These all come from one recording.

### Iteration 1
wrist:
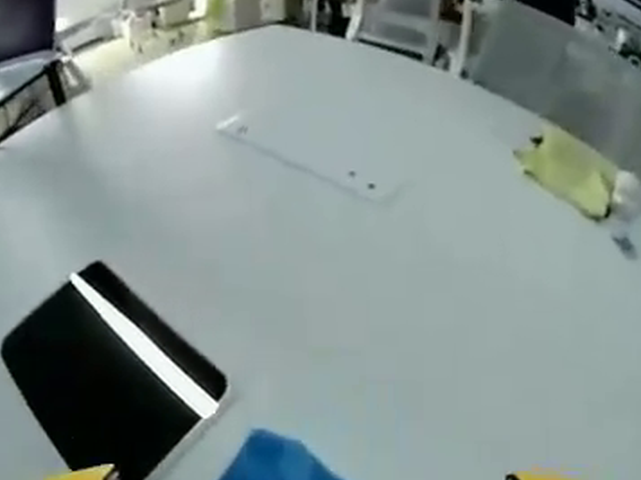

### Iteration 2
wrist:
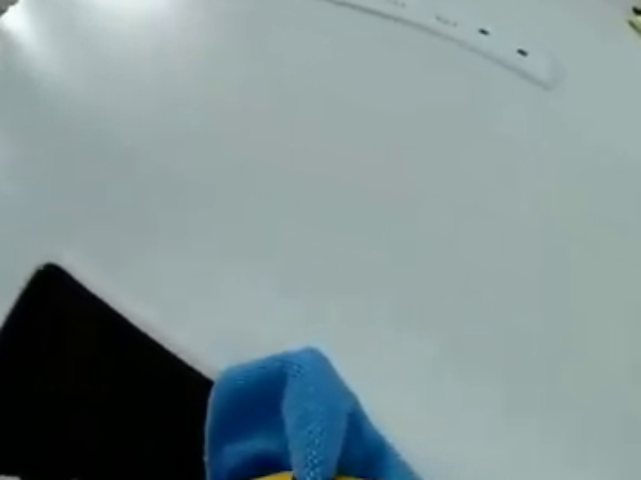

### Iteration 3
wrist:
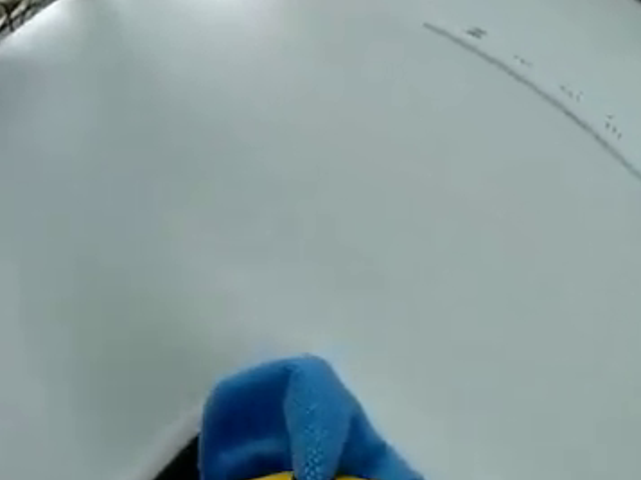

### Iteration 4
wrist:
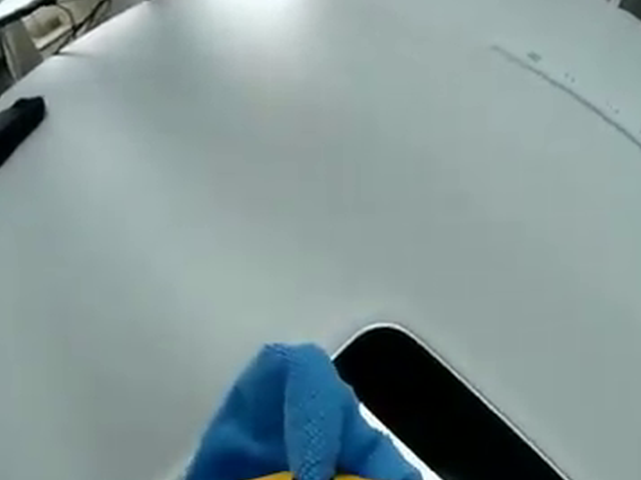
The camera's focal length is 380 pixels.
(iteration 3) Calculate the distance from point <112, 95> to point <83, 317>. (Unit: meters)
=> The 3D distance between point <112, 95> and point <83, 317> comes to 0.163 metres.
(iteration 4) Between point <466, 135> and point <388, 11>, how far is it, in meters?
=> Point <466, 135> lies at a distance from point <388, 11> of about 0.213 metres.
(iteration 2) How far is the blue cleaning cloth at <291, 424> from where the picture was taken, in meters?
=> The depth at the blue cleaning cloth at <291, 424> is 0.106 metres.
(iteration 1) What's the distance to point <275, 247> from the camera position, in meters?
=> The distance between the lens and point <275, 247> is 0.411 metres.
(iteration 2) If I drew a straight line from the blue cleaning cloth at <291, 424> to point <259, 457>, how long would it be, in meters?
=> The distance of the blue cleaning cloth at <291, 424> from point <259, 457> is about 0.018 metres.
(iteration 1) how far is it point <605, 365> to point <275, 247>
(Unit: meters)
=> Point <275, 247> lies at a distance from point <605, 365> of about 0.415 metres.
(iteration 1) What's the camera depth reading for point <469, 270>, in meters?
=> The estimated depth of point <469, 270> from the camera is 0.414 metres.
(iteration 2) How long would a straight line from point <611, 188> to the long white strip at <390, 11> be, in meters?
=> Between point <611, 188> and the long white strip at <390, 11>, the distance is 0.210 metres.
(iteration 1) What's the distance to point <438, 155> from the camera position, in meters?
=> From where the picture was taken, point <438, 155> is about 0.584 metres away.
